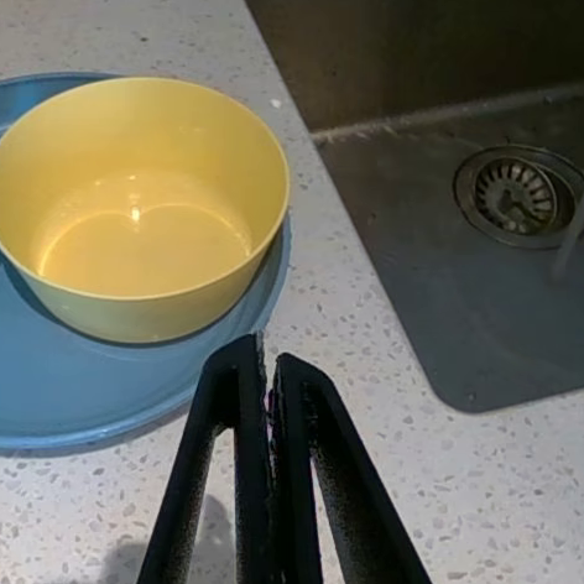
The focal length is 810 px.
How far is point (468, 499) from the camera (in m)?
0.30
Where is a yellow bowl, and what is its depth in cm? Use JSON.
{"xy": [137, 168], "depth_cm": 36.2}
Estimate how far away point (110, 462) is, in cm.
30.6
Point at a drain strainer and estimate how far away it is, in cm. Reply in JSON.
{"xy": [517, 181], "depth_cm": 66.3}
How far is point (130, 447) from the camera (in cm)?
31.0
